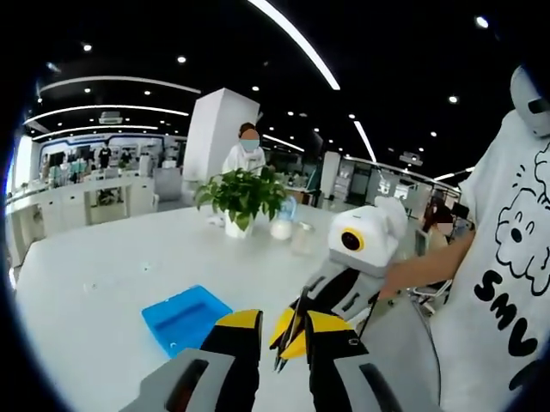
Please report the distance between the lens and pixel (204, 157). Answer in m. Answer in JSON.
Answer: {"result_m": 2.79}
Please report the distance between the lens and pixel (228, 200). Answer in m. Answer in JSON.
Answer: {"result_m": 0.72}
Please report the distance between the lens and pixel (335, 76). Answer in m. Answer in JSON.
Answer: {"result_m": 2.12}
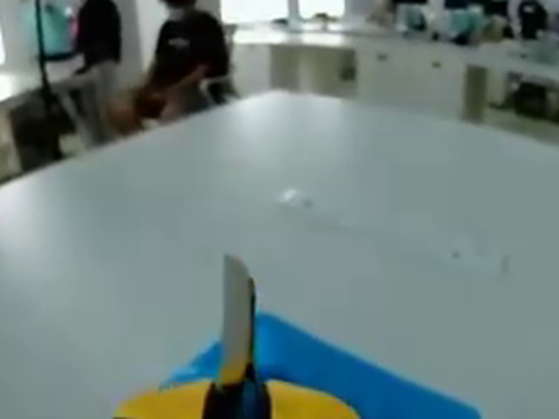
Please report the distance between the lens and pixel (151, 282). Answer in m. Answer in JSON.
Answer: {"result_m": 0.38}
Please report the distance between the lens and pixel (92, 69). Answer in m. Answer in JSON.
Answer: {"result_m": 1.88}
Please report the distance between the lens and pixel (302, 282). Answer in m. Answer in JSON.
Answer: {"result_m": 0.38}
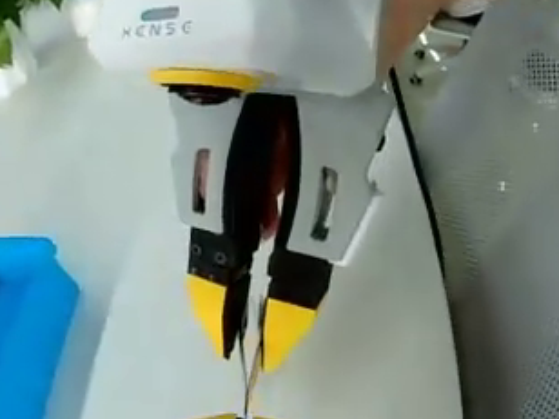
Please report the distance between the lens and pixel (382, 131). Answer in m. Answer in JSON.
Answer: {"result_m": 0.13}
Please report the distance between the lens and pixel (387, 142). Answer in m. Answer in JSON.
Answer: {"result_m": 0.32}
Please report the distance between the lens and pixel (231, 37). Answer in m. Answer in JSON.
Answer: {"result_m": 0.07}
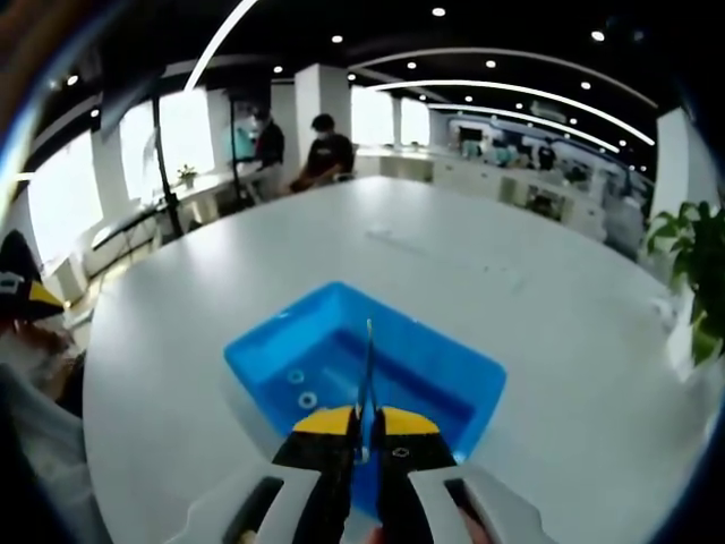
Please report the distance between the lens and pixel (432, 139). Answer in m. Answer in JSON.
Answer: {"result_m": 4.79}
Please report the distance between the lens and pixel (360, 108). Answer in m. Answer in JSON.
Answer: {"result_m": 3.68}
Please report the distance between the lens and pixel (377, 353). Answer in m. Answer in JSON.
Answer: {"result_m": 0.21}
